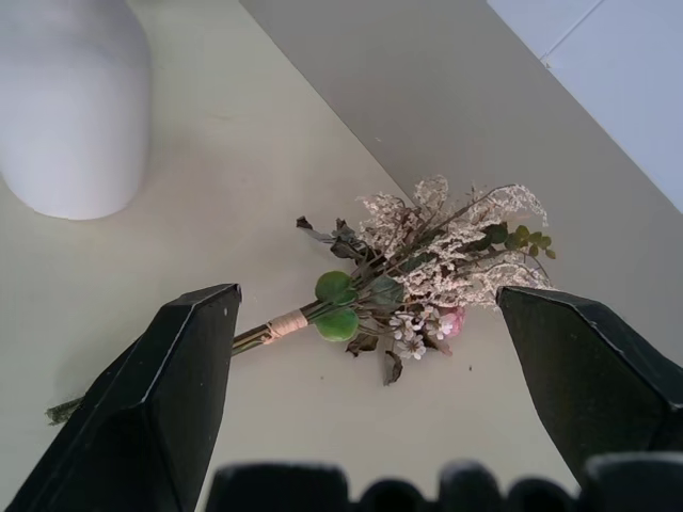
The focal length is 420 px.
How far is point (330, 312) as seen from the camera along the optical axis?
0.833 ft

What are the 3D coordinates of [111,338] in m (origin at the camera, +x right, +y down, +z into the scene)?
(-0.123, 0.045, 0.227)

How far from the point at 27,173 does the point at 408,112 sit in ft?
1.149

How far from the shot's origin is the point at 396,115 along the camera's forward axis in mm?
439

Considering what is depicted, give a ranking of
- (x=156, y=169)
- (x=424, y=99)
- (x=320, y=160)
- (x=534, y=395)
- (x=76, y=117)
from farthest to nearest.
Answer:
(x=424, y=99), (x=320, y=160), (x=156, y=169), (x=76, y=117), (x=534, y=395)

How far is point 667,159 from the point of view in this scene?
520 mm

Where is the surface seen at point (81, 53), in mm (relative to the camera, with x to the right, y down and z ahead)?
(-100, -78, 162)

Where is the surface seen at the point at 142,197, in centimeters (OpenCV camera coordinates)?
(-12.7, -3.7, 27.1)

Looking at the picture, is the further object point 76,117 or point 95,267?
point 95,267

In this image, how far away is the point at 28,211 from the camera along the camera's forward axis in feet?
0.774

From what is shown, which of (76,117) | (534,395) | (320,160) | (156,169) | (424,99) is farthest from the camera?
(424,99)

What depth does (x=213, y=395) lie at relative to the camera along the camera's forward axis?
8.3 cm

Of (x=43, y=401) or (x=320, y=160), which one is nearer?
(x=43, y=401)

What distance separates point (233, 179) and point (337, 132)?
0.126 metres

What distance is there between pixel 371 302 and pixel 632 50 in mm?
482

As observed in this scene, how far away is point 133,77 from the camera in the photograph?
0.608ft

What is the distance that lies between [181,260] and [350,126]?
0.218 meters

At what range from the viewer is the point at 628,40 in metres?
0.492

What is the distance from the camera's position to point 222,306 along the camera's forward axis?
9.2cm

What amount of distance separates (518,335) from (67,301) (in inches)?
8.96

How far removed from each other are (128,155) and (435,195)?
7.63 inches

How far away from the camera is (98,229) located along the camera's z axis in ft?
0.819

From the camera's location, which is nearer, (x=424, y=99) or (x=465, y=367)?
(x=465, y=367)
